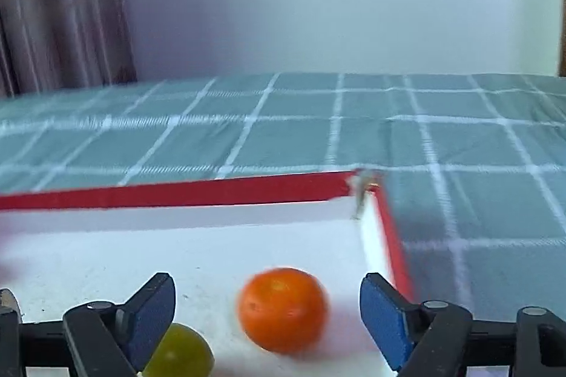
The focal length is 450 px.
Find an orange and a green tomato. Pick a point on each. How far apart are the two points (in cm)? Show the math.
Orange: at (281, 307), depth ≈ 20.4 cm
Green tomato: at (180, 364), depth ≈ 17.5 cm
Offset in the image plane ≈ 4.6 cm
Depth offset = 20.4 - 17.5 = 2.9 cm
Total distance = sqrt(offset in the image plane^2 + depth offset^2) = sqrt(4.6^2 + 2.9^2) = 5.4 cm
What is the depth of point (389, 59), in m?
1.05
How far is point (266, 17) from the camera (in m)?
1.14
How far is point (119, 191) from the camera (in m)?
0.31
